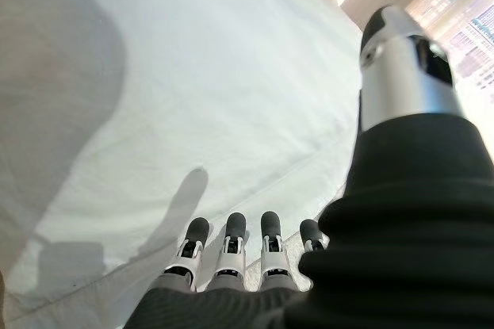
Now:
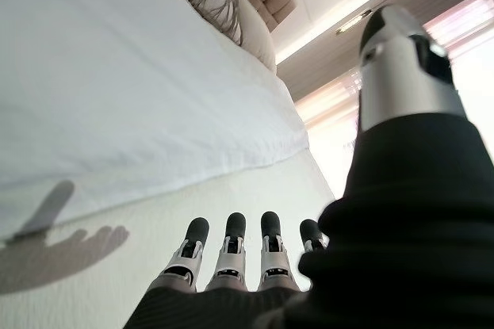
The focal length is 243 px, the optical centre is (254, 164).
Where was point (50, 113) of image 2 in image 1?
[202, 38]
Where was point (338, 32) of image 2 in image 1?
out of view
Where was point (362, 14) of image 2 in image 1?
out of view
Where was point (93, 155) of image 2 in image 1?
[255, 81]
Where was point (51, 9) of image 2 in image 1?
out of view
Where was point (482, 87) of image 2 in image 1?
out of view
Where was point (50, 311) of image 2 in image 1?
hidden
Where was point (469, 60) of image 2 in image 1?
out of view
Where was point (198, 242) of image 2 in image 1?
on the gripper
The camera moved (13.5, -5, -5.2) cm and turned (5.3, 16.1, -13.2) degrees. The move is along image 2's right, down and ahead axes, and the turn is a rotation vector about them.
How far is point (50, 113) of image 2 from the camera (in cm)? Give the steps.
In image 1: (202, 38)
Lens distortion: small
Without the rotation = (202, 38) rotated by (-5.3, -16.1, 13.2) degrees = (159, 39)
Disparity in x = 159 - 50 = 109 px
Pixels from centre = 159 - 254 = -95 px
Depth = (focal length * move right - pixels from centre * move ahead) / disparity = (243 * 13.5 - (-95) * (-5.2)) / 109 = (3280.5 - 494) / 109 = 2786.5 / 109 = 25.6 cm
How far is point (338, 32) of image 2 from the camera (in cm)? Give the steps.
In image 1: out of view, so can't triangulate
Estimated depth ≈ 221.7 cm
